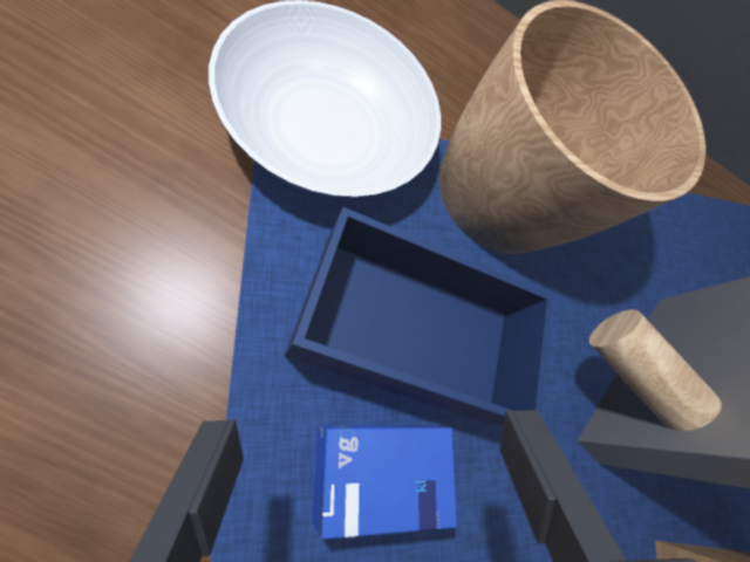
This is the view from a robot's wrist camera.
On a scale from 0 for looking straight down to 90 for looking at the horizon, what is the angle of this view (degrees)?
25

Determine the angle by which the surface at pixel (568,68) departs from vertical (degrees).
4

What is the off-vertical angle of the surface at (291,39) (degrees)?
43

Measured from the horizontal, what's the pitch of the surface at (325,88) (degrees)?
2

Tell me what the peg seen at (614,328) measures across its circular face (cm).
3.3

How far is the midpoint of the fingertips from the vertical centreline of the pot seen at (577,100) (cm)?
23.9

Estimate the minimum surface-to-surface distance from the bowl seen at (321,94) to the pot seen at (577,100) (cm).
1.1

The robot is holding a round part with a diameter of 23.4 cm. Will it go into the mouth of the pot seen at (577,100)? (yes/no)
No.

